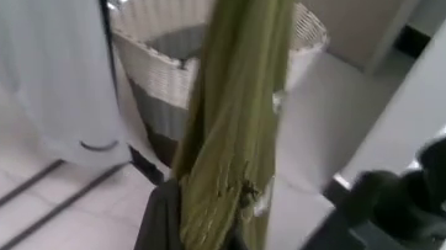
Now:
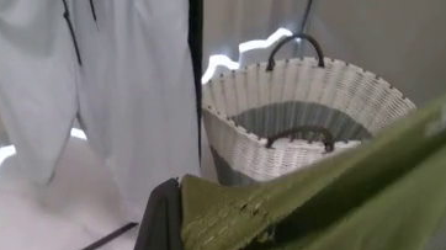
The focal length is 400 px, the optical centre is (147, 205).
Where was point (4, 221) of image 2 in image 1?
out of view
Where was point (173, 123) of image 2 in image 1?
[79, 46]
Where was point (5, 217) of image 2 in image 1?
out of view
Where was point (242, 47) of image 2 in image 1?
out of view
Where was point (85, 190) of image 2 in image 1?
[2, 134]
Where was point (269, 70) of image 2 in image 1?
out of view
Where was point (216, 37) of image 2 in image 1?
out of view
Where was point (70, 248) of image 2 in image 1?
out of view
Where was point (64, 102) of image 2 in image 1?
out of view
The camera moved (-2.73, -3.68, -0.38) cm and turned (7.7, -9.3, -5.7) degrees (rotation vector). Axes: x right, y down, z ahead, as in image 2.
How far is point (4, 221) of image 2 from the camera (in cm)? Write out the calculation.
In image 1: out of view, so can't triangulate
Depth by eye ≈ 139.5 cm
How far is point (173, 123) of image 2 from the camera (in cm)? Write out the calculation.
In image 1: (79, 46)
Lens distortion: small
Corrected for the turn = (79, 46) rotated by (-7.7, 9.3, 5.7) degrees = (159, 104)
Shift in y = 104 − 123 = -19 px
Pixels from centre = 104 − 205 = -101 px
Depth = (focal length × move down − pixels from centre × move ahead) / shift = (400 × (-3.68) − (-101) × (-0.38)) / (-19) = (-1472 − 38.38) / (-19) = -1510.38 / (-19) = 79.5 cm
